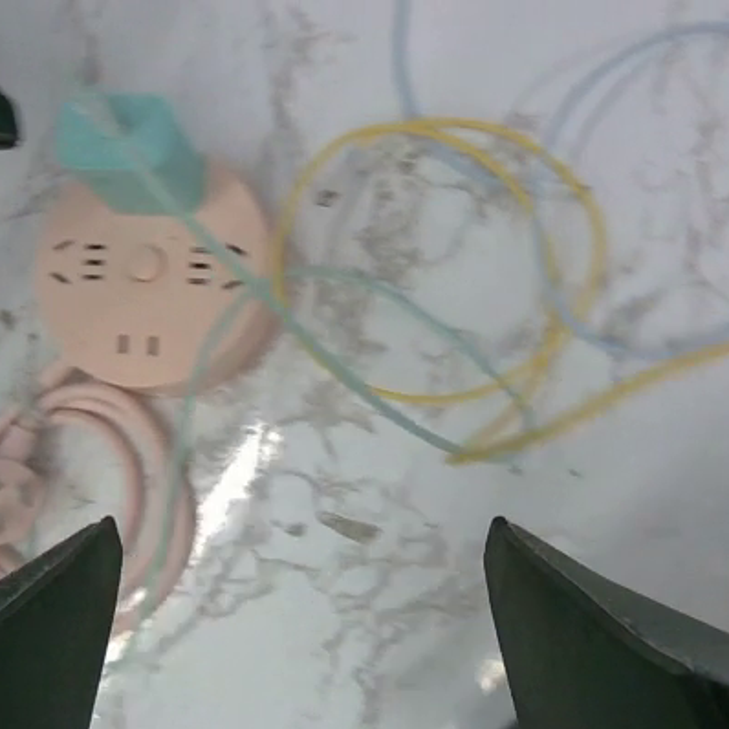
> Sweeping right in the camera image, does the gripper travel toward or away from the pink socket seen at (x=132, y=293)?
away from
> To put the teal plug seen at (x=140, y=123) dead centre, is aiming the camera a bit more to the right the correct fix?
no
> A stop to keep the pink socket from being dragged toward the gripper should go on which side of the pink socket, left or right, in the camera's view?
right
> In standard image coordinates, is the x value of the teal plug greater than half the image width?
no
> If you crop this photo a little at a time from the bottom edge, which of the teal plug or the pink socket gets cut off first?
the pink socket
